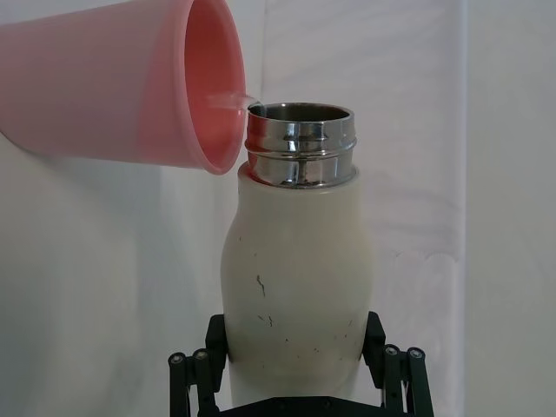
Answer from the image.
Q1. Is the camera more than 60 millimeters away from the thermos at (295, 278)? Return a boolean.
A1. true

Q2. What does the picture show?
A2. A black gripper holds an open cream-coloured bottle while a pink cup is tipped beside its mouth.

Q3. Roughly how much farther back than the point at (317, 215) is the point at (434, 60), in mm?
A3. 371 millimeters

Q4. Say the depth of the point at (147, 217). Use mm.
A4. 238 millimeters

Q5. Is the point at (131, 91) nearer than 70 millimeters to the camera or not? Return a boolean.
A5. false

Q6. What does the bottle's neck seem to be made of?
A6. It seems to be made of shiny metal.

